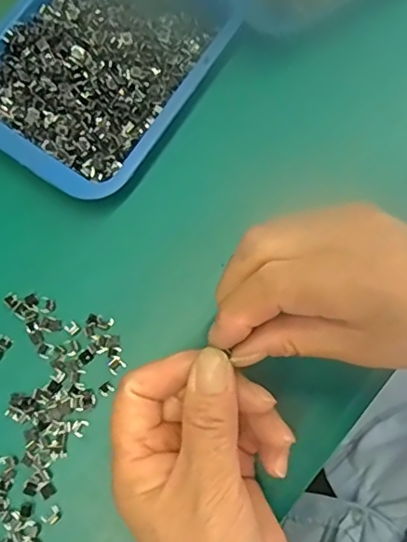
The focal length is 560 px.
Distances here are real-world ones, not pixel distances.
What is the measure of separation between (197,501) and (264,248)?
0.326 feet

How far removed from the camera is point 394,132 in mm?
340

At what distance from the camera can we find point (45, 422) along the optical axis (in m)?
0.297

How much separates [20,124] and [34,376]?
14.1 centimetres

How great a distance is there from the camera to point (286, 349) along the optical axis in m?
0.227

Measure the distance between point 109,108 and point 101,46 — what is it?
36 millimetres

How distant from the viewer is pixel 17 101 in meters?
0.325

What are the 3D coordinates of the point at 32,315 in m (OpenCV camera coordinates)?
(-0.096, 0.025, 0.313)

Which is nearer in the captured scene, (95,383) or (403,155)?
(95,383)

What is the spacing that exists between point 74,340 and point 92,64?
156 mm

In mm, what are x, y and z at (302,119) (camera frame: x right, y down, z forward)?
(60, -91, 343)

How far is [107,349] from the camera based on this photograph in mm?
307

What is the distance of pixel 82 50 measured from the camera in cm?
32.7

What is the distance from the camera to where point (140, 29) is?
0.328m

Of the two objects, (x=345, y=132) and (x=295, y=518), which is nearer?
(x=345, y=132)

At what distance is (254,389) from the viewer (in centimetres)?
23.7

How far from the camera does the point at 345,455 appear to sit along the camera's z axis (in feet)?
1.422

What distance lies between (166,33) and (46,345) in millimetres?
193

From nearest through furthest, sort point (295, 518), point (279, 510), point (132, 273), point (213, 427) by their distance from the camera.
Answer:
point (213, 427) → point (279, 510) → point (132, 273) → point (295, 518)

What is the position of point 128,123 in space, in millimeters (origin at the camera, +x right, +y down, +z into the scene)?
(-43, -84, 325)

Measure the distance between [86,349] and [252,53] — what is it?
201mm

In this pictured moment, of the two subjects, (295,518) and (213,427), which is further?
(295,518)

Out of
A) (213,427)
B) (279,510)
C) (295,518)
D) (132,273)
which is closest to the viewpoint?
(213,427)
